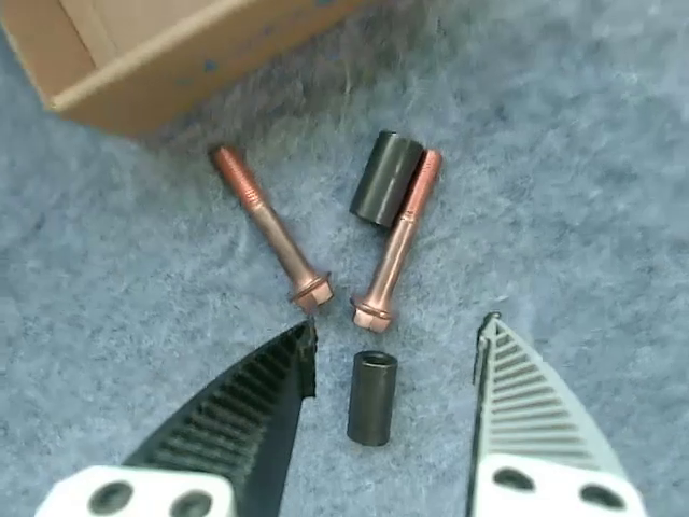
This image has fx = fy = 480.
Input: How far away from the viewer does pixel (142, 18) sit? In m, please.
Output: Around 0.191 metres.
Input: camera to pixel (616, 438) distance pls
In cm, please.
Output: Maybe 19.8 centimetres.
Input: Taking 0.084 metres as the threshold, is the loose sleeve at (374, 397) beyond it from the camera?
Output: yes
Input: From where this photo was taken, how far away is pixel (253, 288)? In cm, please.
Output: Roughly 20.2 centimetres from the viewpoint.
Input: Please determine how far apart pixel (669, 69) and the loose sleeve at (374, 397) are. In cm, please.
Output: They're about 16.6 centimetres apart.
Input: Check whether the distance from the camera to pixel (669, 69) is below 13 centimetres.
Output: no
